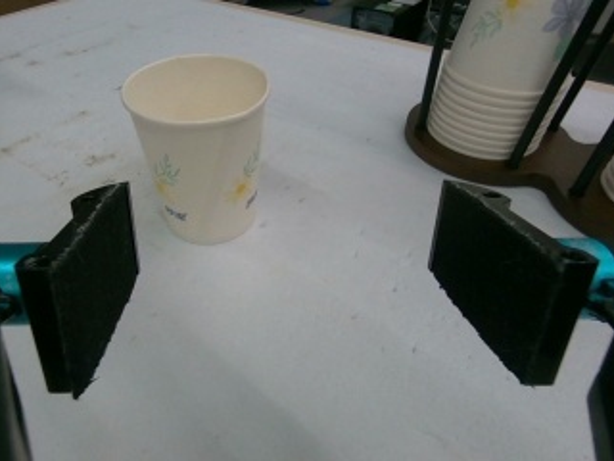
**What's the depth of the cup @ (198, 145) in this frame?
Options: 10.2 cm | 17.8 cm | 3.3 cm | 5.8 cm**
17.8 cm

**Please estimate the real-world length of the cup @ (198, 145), taking its longest visible dimension.
Options: 4.8 cm | 9.6 cm | 2.4 cm**
9.6 cm

**Not the length, the width: how wide is the cup @ (198, 145)?
Options: 5.7 cm | 10.7 cm | 20.0 cm | 37.5 cm**
5.7 cm

